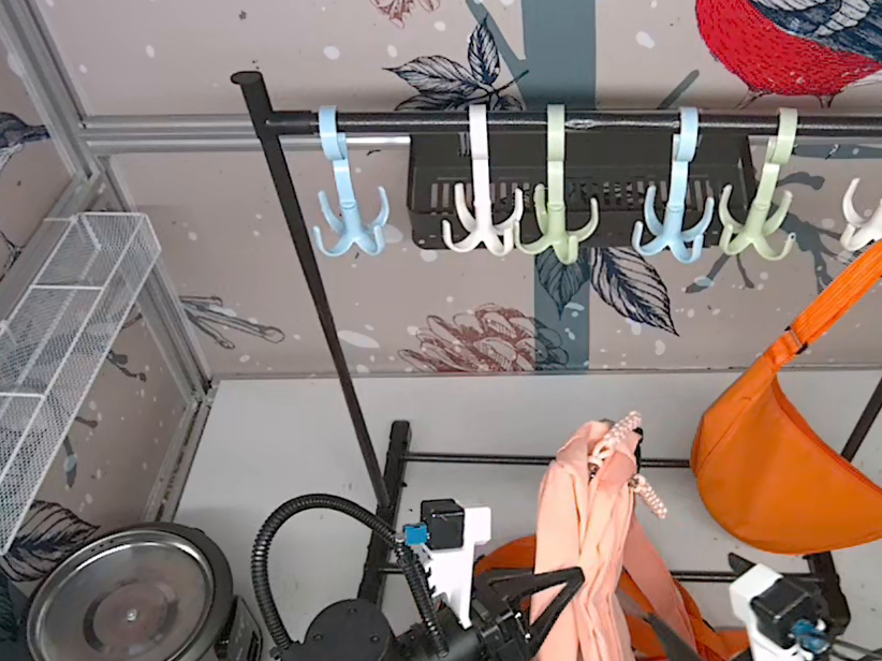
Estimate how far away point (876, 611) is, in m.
0.970
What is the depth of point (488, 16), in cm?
88.3
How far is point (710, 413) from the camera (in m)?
0.869
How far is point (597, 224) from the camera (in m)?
0.712
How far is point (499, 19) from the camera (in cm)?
88.5
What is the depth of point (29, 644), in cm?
75.9
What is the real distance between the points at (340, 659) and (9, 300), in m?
0.594
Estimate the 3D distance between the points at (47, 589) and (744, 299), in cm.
96.9
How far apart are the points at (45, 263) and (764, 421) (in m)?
0.810
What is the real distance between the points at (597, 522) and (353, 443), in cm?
41.2
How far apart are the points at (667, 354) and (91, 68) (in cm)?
86.2
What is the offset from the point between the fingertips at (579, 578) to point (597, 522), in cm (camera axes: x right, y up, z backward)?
1.4, 4.7, 0.2
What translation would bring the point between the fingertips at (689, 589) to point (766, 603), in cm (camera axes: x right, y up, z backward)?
2.2, 1.6, 12.9
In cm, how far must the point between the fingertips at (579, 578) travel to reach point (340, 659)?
21.3
